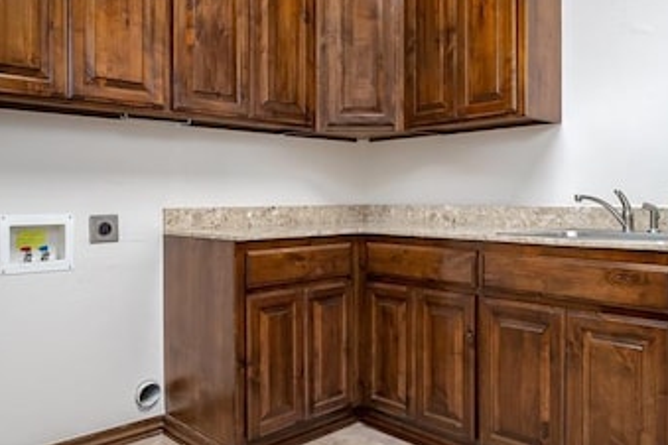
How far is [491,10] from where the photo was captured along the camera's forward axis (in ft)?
8.11

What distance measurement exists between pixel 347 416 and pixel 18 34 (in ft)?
6.38

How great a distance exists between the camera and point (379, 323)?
261cm

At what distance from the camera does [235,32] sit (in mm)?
2625

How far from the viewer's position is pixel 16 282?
2.35 m

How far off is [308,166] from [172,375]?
130 centimetres

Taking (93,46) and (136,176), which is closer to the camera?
(93,46)

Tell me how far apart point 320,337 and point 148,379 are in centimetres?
81

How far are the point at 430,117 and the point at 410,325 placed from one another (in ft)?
3.20

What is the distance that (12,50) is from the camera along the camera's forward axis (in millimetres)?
2066

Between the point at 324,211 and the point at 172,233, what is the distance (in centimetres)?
91

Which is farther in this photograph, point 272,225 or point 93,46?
point 272,225

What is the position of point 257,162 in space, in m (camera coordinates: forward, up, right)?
(3.06, 0.29, -0.37)

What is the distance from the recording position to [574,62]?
251 centimetres

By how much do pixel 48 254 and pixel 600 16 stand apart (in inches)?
96.1

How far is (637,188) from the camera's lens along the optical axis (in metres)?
2.29

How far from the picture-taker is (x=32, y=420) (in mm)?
2356

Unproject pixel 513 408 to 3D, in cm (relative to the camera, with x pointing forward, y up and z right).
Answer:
(204, -68, 66)

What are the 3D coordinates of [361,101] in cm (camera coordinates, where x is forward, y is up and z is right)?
(290, 58, 15)

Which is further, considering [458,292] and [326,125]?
[326,125]

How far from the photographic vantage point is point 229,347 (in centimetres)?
229
